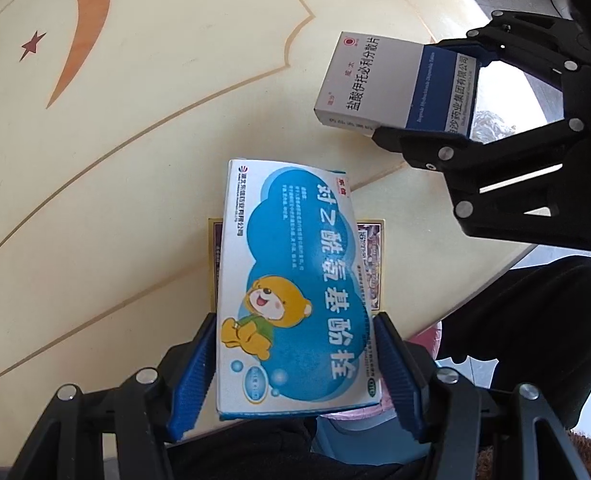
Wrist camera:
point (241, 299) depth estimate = 10.0 centimetres
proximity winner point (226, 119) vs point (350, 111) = Point (350, 111)
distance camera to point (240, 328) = 9.5 centimetres
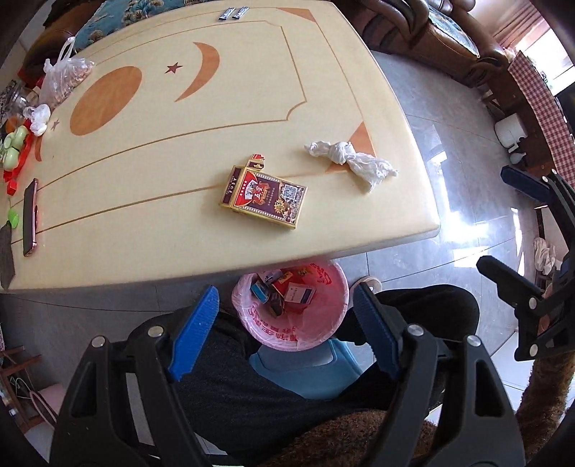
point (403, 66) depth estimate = 101.8 centimetres
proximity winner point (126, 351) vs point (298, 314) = Point (126, 351)
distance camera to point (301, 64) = 34.8 centimetres
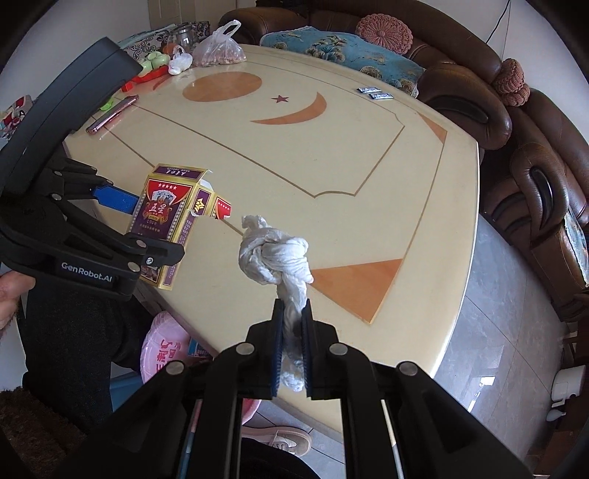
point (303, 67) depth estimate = 50.7 centimetres
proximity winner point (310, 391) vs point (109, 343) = Point (310, 391)
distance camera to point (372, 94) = 44.5 centimetres
